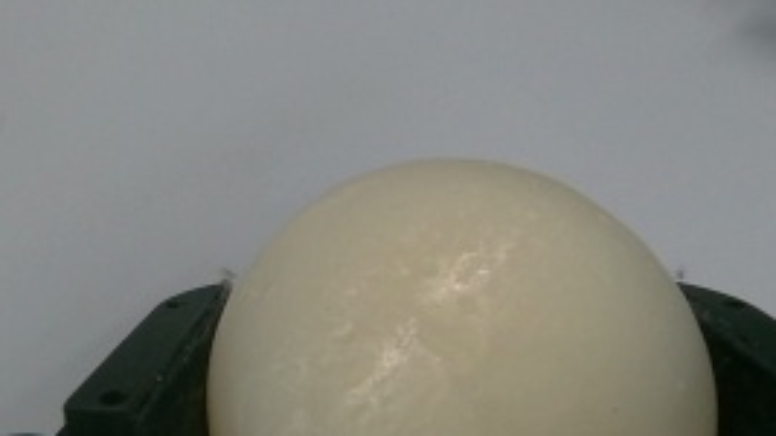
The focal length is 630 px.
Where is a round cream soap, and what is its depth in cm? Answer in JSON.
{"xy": [460, 396], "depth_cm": 6.8}
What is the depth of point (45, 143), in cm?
20.0
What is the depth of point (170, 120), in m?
0.205
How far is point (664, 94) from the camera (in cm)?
21.5
